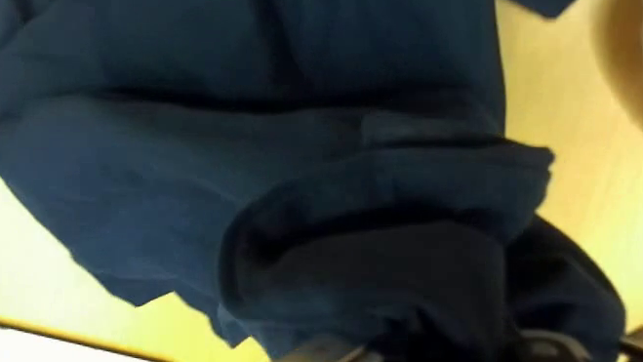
Operator: Is the spot at pixel (103, 339) more distant from the camera than 60 cm? (Y/N)
Robot: N
Operator: Of the spot at pixel (3, 350) and the spot at pixel (622, 175), which is a longer way from the camera?
Robot: spot at pixel (3, 350)
Operator: what is distance of the spot at pixel (41, 306) to the camera
Give it in cm. Just the number.
Robot: 42.7
Operator: Under 80 cm from the camera, the spot at pixel (594, 57)? (Y/N)
Robot: Y
